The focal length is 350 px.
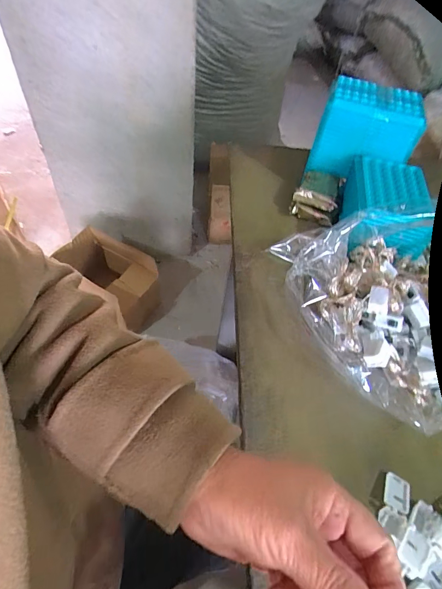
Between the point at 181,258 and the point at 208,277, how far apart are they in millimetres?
153

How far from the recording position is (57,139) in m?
0.925

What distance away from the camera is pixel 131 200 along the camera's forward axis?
112.1 centimetres

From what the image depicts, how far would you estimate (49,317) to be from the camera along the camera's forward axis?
0.824 ft

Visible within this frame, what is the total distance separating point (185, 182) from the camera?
111.8cm

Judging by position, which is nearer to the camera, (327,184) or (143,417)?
(143,417)

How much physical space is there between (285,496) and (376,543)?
0.057 m

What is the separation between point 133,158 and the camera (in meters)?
1.004

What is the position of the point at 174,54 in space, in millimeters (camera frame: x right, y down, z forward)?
(-108, -561, 812)

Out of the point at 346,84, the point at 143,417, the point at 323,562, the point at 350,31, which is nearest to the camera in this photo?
the point at 323,562

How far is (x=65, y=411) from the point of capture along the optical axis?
0.223 meters

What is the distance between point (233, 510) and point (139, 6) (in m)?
0.867

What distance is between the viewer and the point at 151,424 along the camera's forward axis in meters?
0.215

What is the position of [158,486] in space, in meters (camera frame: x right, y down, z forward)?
(-0.037, 0.112, 0.203)

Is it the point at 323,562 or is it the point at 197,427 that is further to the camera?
the point at 197,427

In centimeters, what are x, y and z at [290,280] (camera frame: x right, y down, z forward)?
(7.1, -1.4, 35.5)

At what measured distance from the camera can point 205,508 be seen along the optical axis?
0.635 ft

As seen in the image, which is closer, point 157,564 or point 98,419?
point 98,419

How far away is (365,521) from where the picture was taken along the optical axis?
20.0cm

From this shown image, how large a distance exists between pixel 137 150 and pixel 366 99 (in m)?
0.711

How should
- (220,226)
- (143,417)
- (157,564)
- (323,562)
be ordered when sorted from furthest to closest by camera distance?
(220,226)
(157,564)
(143,417)
(323,562)

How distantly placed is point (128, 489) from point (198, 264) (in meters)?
1.191

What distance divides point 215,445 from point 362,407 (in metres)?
0.185
